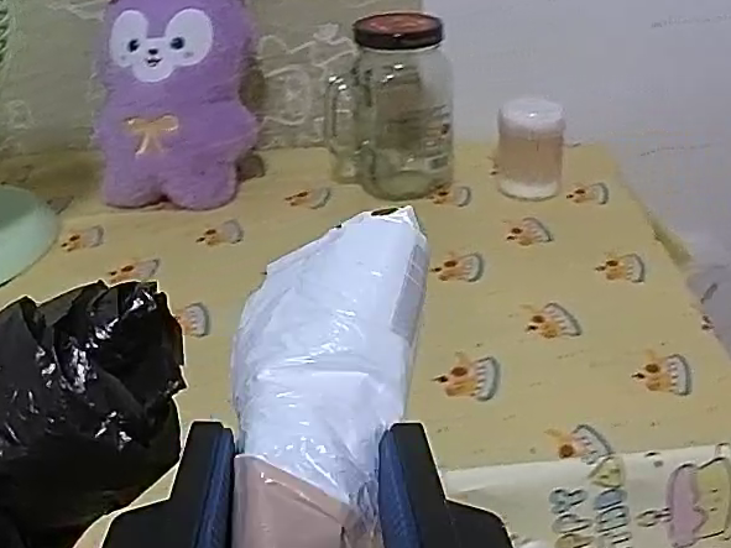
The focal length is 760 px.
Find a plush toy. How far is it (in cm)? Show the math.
Location: (175, 126)
Endpoints: (100, 75), (243, 75)
Size in pixels = 243 - 100 = 143 px
Real size ≈ 12.3 cm
Depth = focal length · real size / size in pixels = 760 · 12.3 / 143 = 65.4 cm
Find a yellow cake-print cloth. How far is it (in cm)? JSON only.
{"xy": [567, 339], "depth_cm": 45.0}
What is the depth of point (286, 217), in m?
0.62
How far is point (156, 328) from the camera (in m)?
0.12
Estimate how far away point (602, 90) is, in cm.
69.3
